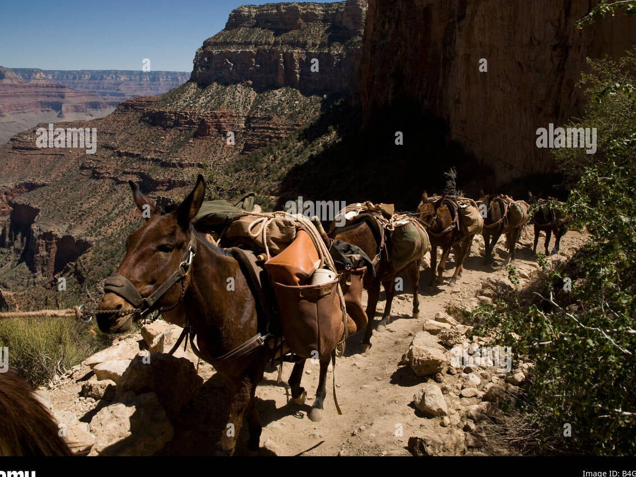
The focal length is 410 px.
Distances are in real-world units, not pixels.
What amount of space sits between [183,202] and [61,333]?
14.9 ft

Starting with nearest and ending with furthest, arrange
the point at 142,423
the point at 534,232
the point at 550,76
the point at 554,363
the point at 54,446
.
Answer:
1. the point at 54,446
2. the point at 554,363
3. the point at 142,423
4. the point at 534,232
5. the point at 550,76

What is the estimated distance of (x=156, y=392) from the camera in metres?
4.70

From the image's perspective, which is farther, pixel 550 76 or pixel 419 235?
pixel 550 76

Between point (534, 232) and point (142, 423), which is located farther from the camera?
point (534, 232)

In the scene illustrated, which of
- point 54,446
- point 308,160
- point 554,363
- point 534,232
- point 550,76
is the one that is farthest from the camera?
point 308,160

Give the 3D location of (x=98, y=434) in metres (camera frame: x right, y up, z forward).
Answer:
(-2.07, -1.84, 3.90)

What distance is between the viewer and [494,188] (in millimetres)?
25031

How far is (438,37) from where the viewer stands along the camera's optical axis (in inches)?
1388

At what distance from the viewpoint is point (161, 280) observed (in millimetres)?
2902

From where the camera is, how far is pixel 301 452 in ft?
14.7

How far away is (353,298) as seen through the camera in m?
4.95

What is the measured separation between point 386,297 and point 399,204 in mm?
23827

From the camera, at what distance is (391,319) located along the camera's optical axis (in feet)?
26.8

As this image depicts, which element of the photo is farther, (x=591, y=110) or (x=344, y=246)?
(x=591, y=110)

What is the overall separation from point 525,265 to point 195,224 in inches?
393

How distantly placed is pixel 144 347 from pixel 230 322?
3208 millimetres

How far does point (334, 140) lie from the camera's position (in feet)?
172

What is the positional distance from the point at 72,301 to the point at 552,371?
36.7m

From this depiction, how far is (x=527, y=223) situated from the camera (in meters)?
13.2

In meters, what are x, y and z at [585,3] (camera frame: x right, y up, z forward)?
(11.26, 9.90, 17.54)

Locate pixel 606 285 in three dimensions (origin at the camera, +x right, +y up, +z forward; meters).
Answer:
(2.16, -0.36, 3.12)

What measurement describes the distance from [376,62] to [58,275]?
46489 millimetres
